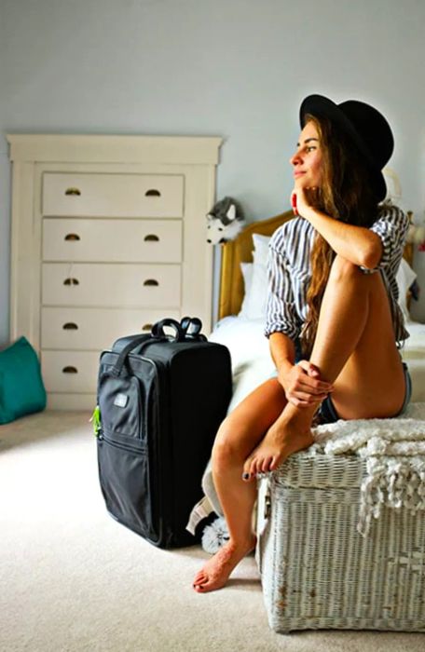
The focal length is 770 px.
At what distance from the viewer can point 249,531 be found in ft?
5.86

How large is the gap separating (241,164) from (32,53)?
1.24 m

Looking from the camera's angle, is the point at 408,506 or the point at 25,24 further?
the point at 25,24

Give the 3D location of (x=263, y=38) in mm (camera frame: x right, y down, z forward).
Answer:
(263, -1488, 3996)

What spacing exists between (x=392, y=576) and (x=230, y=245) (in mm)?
2593

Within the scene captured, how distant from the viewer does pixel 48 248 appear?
159 inches

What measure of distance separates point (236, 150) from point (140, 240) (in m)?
0.69

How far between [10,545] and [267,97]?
9.10 ft

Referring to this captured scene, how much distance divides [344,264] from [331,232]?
0.32 feet

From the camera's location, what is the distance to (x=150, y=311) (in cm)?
405

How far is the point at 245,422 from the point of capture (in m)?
1.71

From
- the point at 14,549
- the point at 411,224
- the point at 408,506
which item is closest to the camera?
the point at 408,506

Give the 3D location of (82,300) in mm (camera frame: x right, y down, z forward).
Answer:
(-682, -134, 4051)

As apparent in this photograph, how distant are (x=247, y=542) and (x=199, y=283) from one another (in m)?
2.38

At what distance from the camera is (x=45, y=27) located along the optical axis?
13.2 feet

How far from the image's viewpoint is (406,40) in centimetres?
397

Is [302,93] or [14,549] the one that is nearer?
[14,549]

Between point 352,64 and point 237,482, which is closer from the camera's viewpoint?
point 237,482

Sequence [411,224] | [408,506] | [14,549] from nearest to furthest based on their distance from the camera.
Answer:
1. [408,506]
2. [14,549]
3. [411,224]

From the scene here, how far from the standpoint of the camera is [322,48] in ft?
13.1

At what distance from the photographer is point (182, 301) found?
4.05 meters

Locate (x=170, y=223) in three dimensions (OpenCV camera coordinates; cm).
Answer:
(-22, -53, 401)

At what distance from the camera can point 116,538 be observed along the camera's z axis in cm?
210
